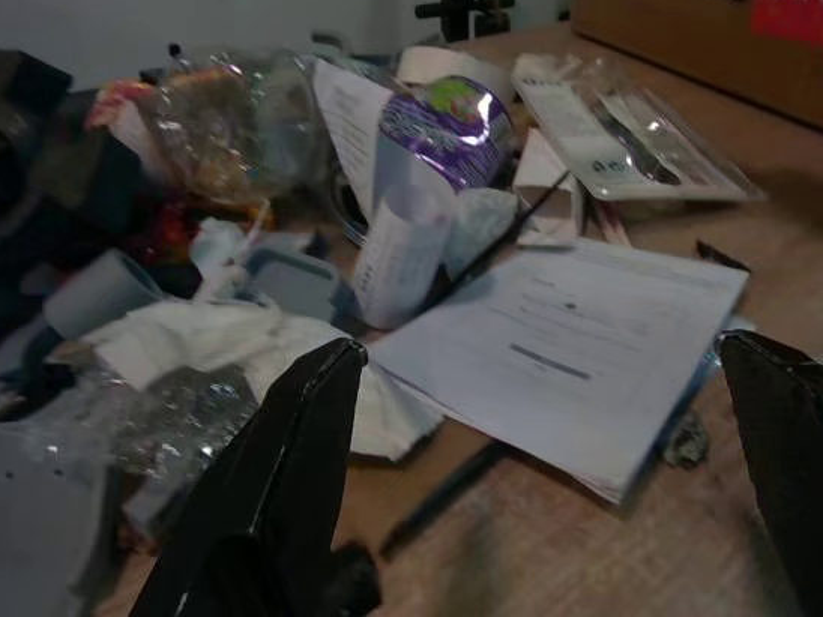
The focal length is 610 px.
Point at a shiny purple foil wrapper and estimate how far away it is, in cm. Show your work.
Location: (452, 122)
Opposite edges: (411, 94), (503, 164)
Size in pixels = sqrt((503 - 411)^2 + (164 - 94)^2) = 116 px
Physical size: about 5.8 cm
Depth = focal length * physical size / size in pixels = 610 * 5.8 / 116 = 30.5 cm
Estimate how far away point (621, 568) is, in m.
0.164
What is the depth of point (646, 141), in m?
0.359
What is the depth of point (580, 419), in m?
0.191
